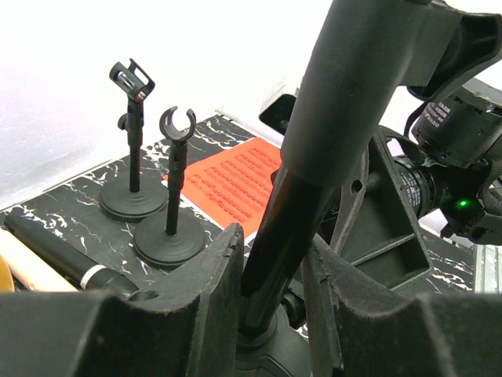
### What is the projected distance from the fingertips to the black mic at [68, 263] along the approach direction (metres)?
Estimated 0.125 m.

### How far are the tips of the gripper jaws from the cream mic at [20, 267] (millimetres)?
Looks like 423 mm.

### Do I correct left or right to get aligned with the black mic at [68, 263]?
Left, that's it.

